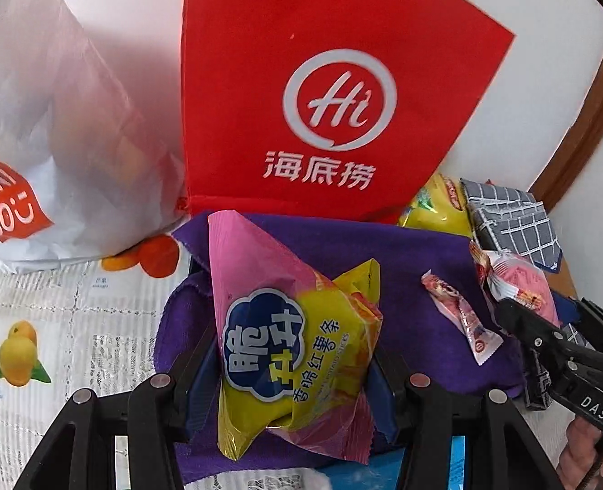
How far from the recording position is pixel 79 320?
180mm

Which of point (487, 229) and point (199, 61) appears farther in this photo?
point (487, 229)

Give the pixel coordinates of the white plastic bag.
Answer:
(31,122)

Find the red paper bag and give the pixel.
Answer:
[317, 90]

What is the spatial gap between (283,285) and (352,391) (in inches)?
1.87

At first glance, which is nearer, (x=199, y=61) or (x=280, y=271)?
(x=280, y=271)

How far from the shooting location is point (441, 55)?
0.145m

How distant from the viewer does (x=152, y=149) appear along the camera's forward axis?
0.211 metres

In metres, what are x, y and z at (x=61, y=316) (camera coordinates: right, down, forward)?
(-0.215, 0.062, 0.176)

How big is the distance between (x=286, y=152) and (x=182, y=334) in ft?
0.512

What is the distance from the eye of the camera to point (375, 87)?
171 millimetres

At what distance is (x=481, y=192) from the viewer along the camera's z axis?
354 mm

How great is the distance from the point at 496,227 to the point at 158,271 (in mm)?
400

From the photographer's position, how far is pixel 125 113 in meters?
0.172

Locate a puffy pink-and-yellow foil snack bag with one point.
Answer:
[294, 348]

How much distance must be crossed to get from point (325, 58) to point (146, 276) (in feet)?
0.753

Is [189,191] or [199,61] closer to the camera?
[199,61]

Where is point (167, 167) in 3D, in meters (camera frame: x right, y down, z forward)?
(-0.128, -0.075, 0.239)

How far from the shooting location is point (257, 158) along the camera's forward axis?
8.38 inches

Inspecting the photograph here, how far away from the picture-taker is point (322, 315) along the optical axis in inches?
3.39
